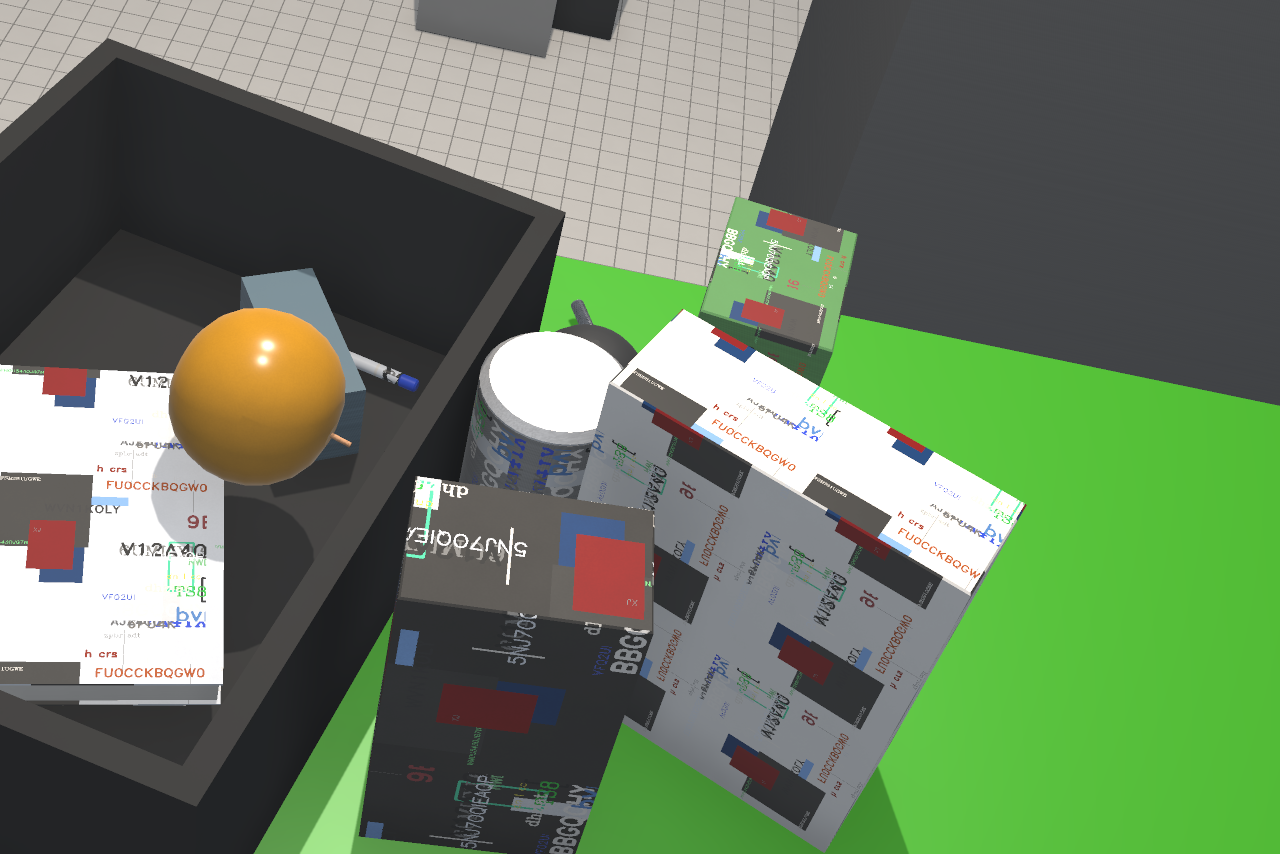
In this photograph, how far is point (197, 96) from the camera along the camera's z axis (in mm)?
861

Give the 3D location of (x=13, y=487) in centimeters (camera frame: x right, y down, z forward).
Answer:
(-28.2, 2.7, 74.7)

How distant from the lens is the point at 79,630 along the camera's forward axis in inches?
27.94

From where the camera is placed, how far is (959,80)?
5.094 ft

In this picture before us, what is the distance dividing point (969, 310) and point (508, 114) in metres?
0.920

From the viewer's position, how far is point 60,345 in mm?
874

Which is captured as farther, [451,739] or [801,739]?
[801,739]

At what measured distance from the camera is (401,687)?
63.8 cm

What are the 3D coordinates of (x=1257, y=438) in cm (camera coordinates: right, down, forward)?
(38.3, 0.7, 102.8)

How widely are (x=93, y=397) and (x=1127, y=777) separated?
53.9 cm

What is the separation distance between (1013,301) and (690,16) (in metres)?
1.144

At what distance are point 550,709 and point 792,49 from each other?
219.1cm

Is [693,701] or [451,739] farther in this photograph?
[693,701]

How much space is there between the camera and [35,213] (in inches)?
33.07

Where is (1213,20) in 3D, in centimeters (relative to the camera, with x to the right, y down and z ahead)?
(51.5, -36.5, 148.9)

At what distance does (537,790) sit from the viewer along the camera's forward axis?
69.0 cm

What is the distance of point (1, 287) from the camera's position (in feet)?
2.739

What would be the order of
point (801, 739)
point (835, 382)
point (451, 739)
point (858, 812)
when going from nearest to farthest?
point (451, 739), point (801, 739), point (858, 812), point (835, 382)

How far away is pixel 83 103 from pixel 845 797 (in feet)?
1.675

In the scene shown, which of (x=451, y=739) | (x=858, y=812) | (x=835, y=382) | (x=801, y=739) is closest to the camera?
(x=451, y=739)

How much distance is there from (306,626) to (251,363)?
0.467ft

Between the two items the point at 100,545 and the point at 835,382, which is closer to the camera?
the point at 100,545

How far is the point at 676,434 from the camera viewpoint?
65.8 cm
